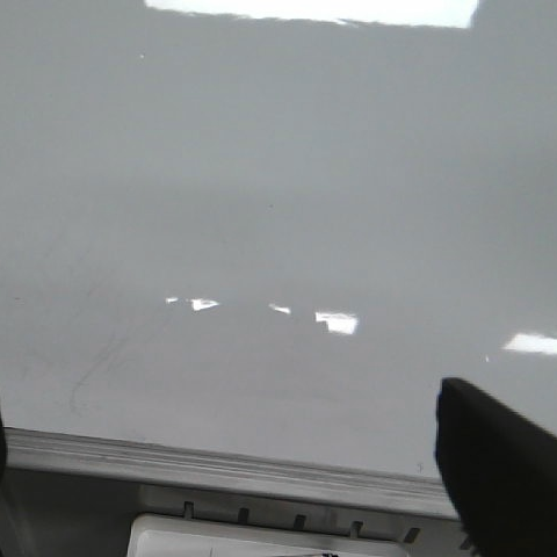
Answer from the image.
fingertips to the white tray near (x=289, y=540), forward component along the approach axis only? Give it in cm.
about 22.2 cm

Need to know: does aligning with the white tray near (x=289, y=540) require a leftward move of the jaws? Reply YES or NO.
NO

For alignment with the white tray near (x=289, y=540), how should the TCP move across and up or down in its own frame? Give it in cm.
5.0 cm to the right and 26.3 cm down

